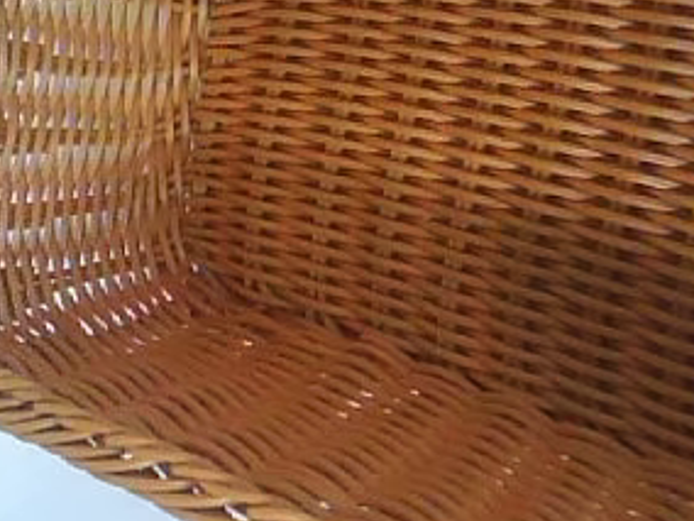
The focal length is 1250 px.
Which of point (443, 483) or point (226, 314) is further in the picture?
point (226, 314)

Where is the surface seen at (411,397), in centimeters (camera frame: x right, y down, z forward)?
(1.7, 3.6, 32.8)

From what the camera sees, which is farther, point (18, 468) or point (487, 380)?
point (18, 468)

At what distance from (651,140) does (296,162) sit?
0.107 m

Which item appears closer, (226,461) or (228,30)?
(226,461)

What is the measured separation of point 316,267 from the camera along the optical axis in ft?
1.189

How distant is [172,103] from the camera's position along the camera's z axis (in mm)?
386

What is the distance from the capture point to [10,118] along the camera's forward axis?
1.159 feet

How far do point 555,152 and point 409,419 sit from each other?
7.7 centimetres

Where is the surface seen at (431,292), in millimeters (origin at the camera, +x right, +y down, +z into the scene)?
(23, 9, 340)

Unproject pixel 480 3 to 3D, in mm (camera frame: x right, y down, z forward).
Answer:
(35, -68, 333)

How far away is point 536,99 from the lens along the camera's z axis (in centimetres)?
32.2

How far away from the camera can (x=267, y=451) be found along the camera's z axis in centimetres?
30.1

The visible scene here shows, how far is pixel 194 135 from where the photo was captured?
1.277 feet

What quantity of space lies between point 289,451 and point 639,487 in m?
0.081

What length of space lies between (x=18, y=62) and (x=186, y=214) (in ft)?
0.237

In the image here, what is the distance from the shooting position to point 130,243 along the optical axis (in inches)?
15.30

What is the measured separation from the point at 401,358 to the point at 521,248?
4.7 centimetres

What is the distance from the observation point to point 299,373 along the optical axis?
0.341 meters

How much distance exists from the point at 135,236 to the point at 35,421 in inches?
3.55

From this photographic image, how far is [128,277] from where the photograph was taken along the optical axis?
1.265 ft
